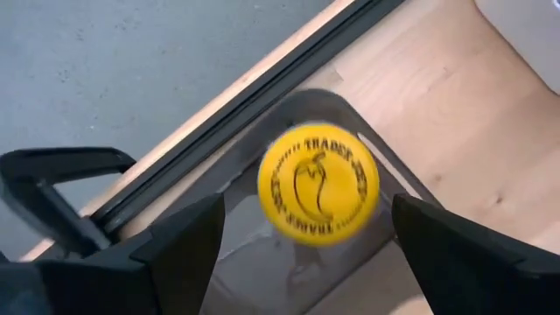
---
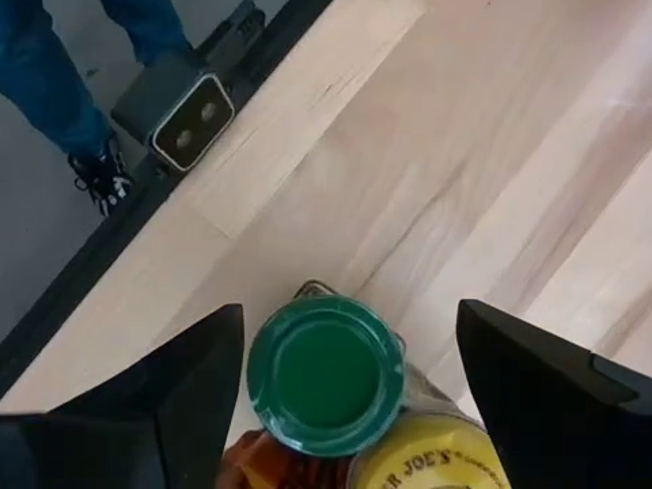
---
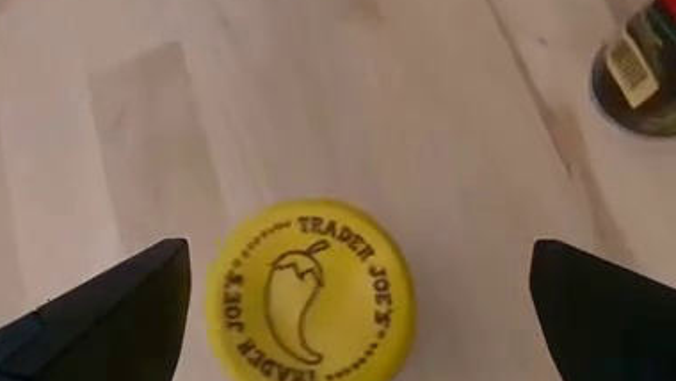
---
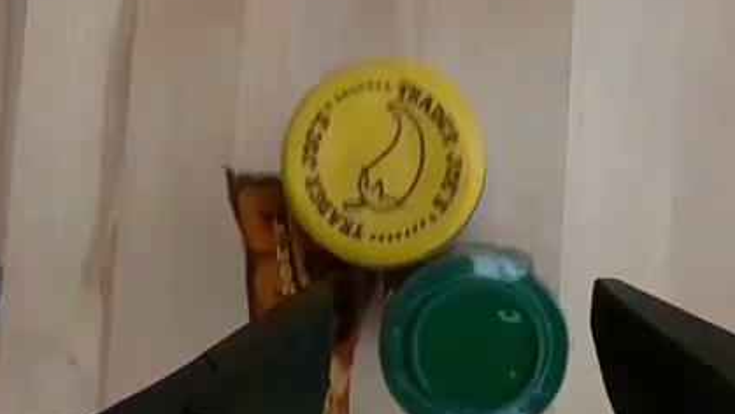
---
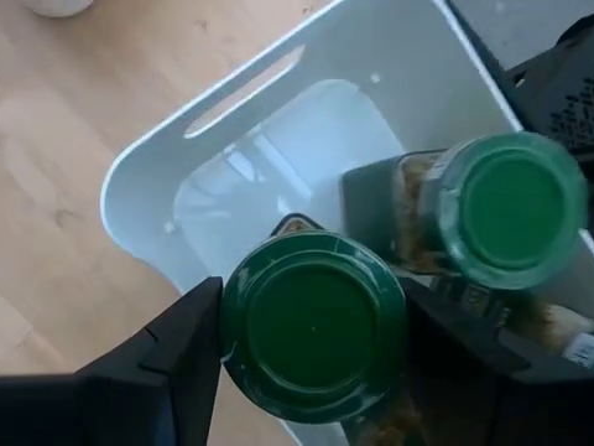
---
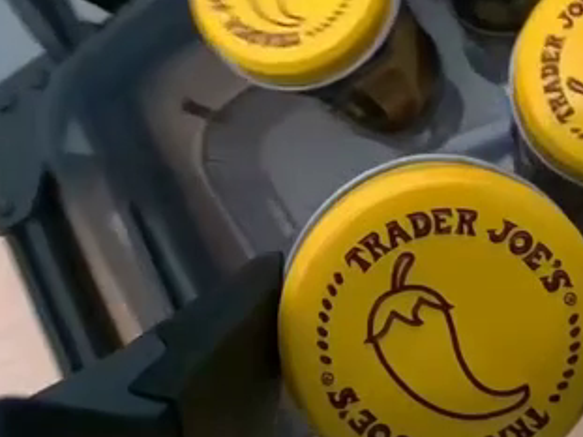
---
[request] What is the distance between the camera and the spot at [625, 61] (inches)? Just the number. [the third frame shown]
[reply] 8.7
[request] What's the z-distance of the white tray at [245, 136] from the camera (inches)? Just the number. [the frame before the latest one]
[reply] 8.2
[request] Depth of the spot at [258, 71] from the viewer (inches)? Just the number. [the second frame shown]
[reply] 9.4
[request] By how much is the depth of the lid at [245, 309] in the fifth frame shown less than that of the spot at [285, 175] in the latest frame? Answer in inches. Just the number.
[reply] 6.8
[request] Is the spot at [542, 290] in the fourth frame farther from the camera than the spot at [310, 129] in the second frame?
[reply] no
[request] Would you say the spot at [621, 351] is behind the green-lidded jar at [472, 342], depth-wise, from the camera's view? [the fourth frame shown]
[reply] no
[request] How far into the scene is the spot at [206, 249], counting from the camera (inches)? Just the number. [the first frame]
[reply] 3.4
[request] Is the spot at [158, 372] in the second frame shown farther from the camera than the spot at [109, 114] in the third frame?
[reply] no
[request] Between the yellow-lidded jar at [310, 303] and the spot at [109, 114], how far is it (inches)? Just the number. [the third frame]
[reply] 6.9
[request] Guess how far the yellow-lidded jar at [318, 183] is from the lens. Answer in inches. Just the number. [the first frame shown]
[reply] 4.3
